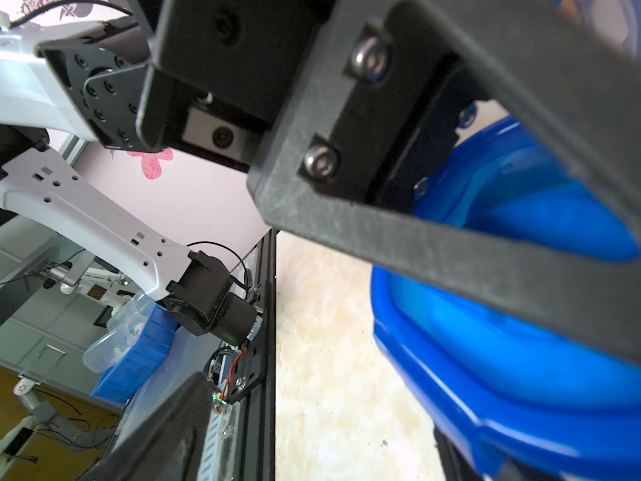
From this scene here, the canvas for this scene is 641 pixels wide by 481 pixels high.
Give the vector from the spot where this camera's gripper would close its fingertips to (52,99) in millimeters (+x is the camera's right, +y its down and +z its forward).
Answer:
(-176, -134, 75)

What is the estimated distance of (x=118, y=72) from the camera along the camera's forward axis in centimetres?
14.3

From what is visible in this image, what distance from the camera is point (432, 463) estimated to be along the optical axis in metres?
0.180

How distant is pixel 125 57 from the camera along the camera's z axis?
0.149m

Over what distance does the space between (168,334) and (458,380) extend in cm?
88.4

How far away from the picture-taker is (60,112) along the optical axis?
6.95 inches

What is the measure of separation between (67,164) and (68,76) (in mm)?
192

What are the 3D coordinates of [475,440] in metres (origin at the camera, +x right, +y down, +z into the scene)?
(0.034, 0.040, 0.060)

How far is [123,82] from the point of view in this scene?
14.5cm

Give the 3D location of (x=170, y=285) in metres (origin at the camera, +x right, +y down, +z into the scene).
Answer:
(-0.191, 0.053, 0.343)

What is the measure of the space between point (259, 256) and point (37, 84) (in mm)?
524

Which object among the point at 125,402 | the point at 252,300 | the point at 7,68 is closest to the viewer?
the point at 7,68

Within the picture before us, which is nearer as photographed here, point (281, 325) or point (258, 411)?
point (258, 411)

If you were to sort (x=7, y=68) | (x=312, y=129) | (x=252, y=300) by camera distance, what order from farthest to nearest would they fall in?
(x=252, y=300) > (x=7, y=68) > (x=312, y=129)

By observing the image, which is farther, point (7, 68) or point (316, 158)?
point (7, 68)

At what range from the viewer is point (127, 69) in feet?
0.466

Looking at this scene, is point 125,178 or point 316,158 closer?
point 316,158

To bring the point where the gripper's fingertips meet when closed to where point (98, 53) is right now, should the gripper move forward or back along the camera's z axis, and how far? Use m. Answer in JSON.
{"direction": "forward", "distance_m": 0.051}

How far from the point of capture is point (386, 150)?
2.73 inches

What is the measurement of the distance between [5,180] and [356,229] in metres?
0.379

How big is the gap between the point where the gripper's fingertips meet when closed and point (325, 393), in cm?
20.4

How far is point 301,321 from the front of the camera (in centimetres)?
38.1

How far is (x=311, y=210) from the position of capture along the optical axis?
6.5cm

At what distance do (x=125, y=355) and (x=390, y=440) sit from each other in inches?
29.28

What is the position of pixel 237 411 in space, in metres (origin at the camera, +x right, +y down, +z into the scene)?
(-0.109, 0.209, 0.359)

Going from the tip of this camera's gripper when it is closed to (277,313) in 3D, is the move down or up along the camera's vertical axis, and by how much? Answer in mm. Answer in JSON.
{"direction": "down", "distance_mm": 64}

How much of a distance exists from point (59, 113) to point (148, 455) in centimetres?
21.9
